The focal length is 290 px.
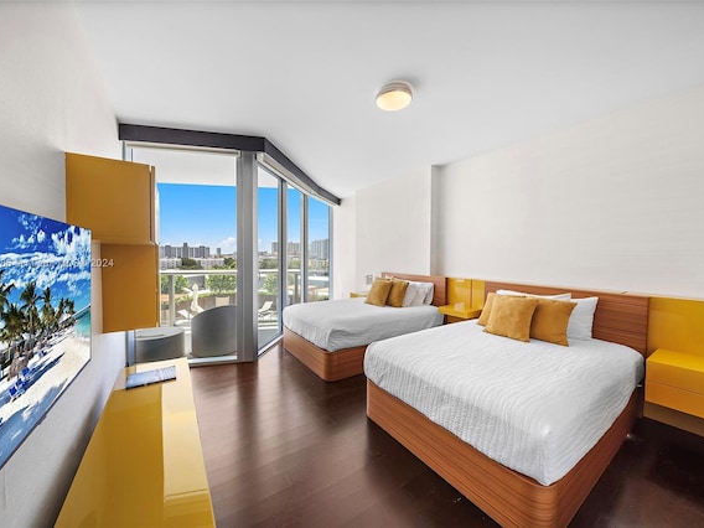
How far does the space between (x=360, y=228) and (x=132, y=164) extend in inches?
163

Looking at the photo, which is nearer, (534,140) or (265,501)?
(265,501)

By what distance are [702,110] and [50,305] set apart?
4.00 metres

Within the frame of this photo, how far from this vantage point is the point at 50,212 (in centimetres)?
125

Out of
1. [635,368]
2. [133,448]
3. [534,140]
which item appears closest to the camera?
[133,448]

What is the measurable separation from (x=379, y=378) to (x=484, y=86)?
229 cm

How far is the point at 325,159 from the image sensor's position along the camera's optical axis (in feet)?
12.7

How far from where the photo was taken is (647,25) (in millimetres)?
1628

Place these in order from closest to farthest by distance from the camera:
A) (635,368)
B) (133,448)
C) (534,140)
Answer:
(133,448) < (635,368) < (534,140)

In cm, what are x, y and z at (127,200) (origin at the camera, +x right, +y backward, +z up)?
(-126, -164, 36)

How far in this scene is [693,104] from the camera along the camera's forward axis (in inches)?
85.7

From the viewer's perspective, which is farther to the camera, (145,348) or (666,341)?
(145,348)

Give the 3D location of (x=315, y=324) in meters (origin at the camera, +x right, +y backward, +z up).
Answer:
(-0.39, -3.14, -0.64)

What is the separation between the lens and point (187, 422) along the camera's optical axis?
1575 mm

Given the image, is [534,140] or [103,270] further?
[534,140]

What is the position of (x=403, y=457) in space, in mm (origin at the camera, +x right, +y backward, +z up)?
(330, -1874, -1240)

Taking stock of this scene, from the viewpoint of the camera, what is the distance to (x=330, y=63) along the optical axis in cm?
196

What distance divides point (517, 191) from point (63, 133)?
3.74m

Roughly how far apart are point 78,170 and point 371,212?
4172 millimetres

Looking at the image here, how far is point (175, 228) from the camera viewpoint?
3.48m

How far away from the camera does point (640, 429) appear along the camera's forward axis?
7.17ft

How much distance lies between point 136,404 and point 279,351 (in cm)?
219

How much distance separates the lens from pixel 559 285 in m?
2.95
